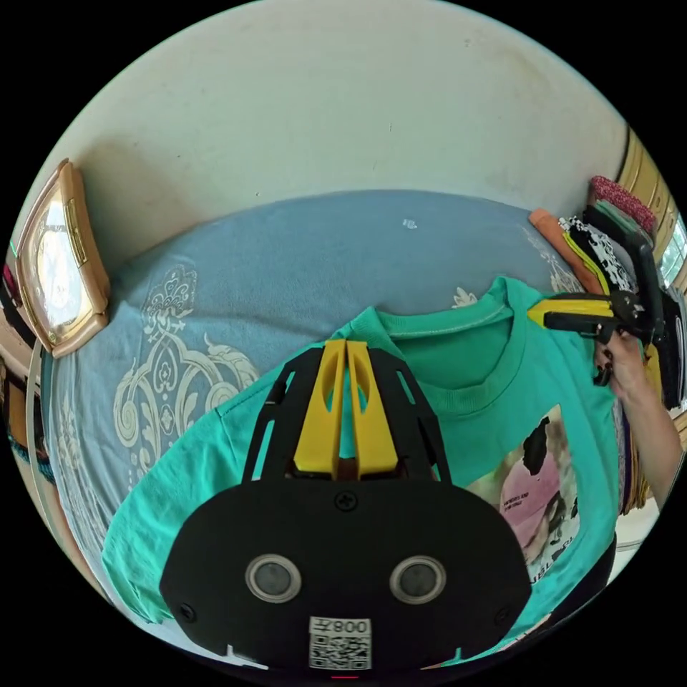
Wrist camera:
camera-nearest of the point at (312, 189) and the point at (337, 293): the point at (337, 293)
the point at (348, 276) range from camera: 11 in
depth of the point at (505, 424): 8 in
the point at (200, 310) distance from viewpoint: 10 in
distance the point at (340, 308) to the point at (200, 310): 8 in
the point at (340, 308) camera distance: 10 in
